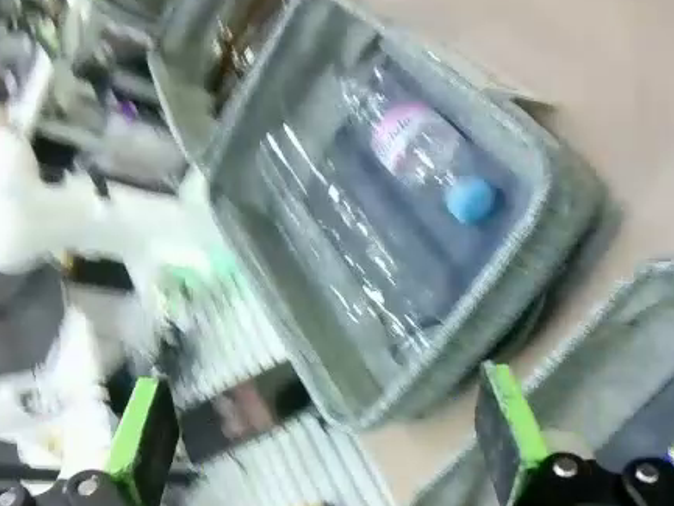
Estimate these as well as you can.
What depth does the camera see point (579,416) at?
The camera is 12.2 in from point (579,416).
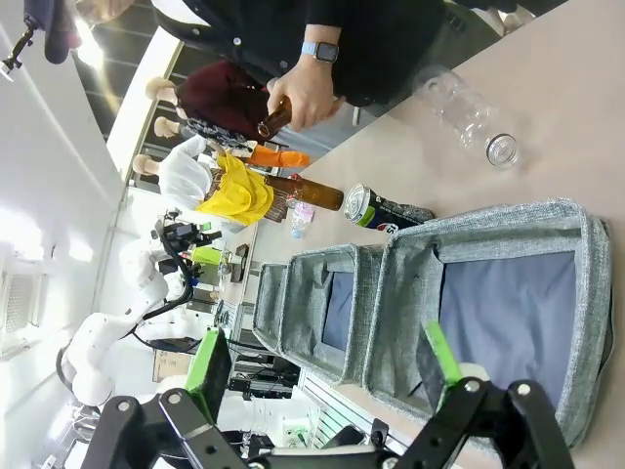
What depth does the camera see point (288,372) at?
The camera is 94.2 in from point (288,372).
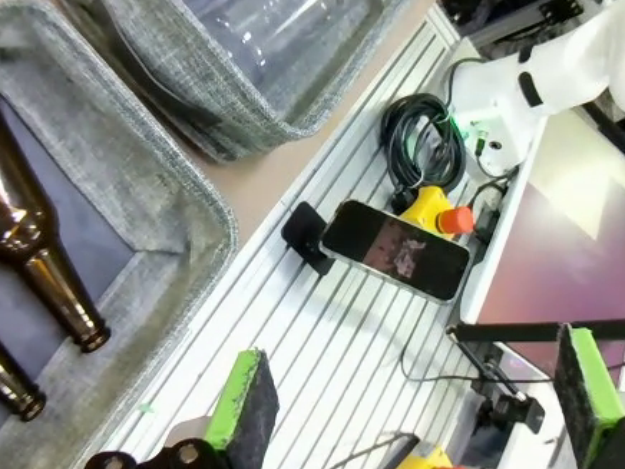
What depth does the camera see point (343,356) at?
The camera is 25.8 in from point (343,356).
